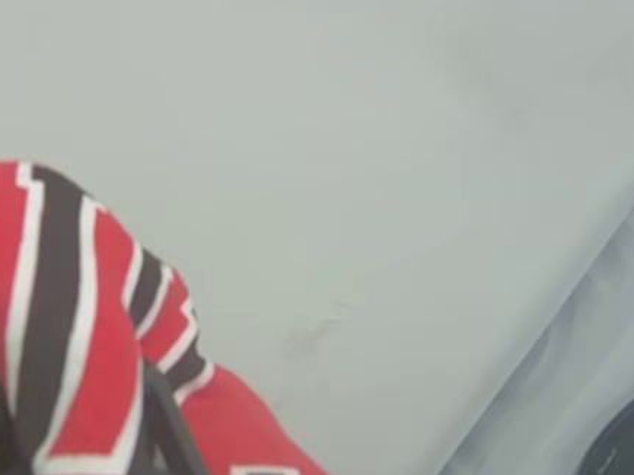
If I'm looking through this camera, how far away is the spot at pixel (481,335)? Round it.
104 centimeters
How far apart, point to point, are the spot at pixel (449,191) and the spot at pixel (360,127)? Round it.
17 centimeters
Please determine how far apart the spot at pixel (13,6) and the spot at pixel (620,3) are. Round it.
60 centimeters
depth check: the spot at pixel (449,191) beyond the spot at pixel (360,127)? (yes/no)
yes
How far does the camera sit from the spot at pixel (620,3)? Round it.
82 centimeters
Checking: how far is the spot at pixel (353,281) from the spot at pixel (481,335)? Round it.
29 centimeters
